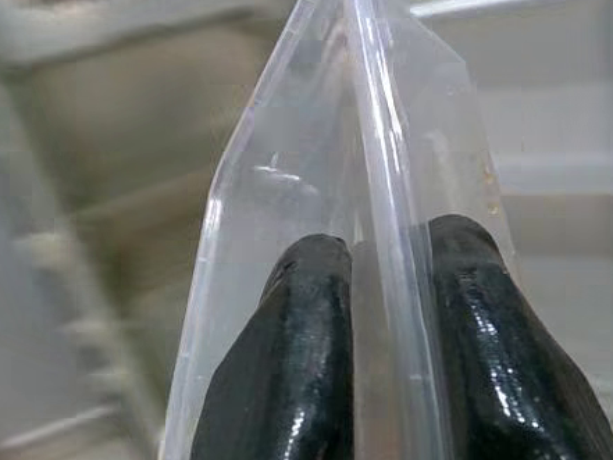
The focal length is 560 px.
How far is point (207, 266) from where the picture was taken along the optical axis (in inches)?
6.40

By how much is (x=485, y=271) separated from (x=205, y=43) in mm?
840

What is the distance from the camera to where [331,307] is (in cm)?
6.9

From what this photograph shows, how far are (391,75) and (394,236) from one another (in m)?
0.035

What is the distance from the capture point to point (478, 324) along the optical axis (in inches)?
2.54

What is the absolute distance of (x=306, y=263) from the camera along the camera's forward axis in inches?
3.01

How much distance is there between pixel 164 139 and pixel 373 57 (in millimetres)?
821

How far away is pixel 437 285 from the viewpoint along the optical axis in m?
0.074

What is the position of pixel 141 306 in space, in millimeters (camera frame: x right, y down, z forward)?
(-253, 117, 887)

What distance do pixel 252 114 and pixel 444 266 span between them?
110 mm

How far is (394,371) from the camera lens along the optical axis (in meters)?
0.077

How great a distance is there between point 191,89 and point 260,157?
2.418 ft

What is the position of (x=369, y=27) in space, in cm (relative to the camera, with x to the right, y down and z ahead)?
(1.2, -4.0, 10.8)

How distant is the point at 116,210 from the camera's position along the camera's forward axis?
0.862 metres

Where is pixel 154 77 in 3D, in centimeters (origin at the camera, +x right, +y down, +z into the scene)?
(-22.4, -22.7, 84.4)

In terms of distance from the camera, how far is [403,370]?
7.2 cm

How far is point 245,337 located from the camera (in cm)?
7.1

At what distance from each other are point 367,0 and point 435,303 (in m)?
0.069
